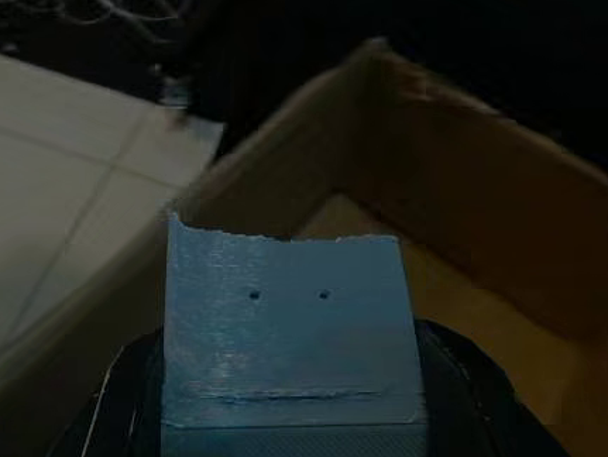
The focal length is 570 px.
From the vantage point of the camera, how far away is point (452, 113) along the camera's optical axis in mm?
465

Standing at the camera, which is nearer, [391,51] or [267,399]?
[267,399]

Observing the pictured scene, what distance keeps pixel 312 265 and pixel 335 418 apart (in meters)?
0.029

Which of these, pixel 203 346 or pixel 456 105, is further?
pixel 456 105

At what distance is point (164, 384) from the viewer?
83 mm

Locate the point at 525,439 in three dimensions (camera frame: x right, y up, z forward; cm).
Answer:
(2.8, -2.7, 7.5)

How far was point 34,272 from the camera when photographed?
93.3 centimetres

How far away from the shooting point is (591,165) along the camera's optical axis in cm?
44.3

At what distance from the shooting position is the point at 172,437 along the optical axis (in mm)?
79

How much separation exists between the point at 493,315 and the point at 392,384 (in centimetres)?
49.8

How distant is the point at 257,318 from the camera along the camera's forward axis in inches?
3.71

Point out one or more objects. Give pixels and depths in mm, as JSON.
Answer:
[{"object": "light blue block", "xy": [281, 337], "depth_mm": 92}]

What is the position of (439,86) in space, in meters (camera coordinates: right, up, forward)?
(0.103, 0.109, 0.462)

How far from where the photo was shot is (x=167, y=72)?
3.683 feet

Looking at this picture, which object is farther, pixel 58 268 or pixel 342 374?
pixel 58 268

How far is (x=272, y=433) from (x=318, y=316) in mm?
22

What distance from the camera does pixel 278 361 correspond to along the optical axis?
0.089m

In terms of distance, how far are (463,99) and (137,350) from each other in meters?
0.410
